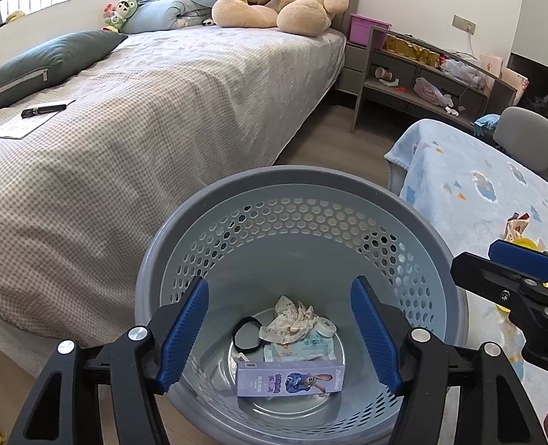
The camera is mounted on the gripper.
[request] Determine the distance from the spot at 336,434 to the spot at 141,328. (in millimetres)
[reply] 138
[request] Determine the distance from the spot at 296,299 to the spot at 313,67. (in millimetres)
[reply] 895
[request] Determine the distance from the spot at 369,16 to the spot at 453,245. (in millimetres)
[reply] 1872
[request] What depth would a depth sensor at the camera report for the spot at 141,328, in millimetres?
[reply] 75
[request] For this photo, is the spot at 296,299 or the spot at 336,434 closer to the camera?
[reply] spot at 336,434
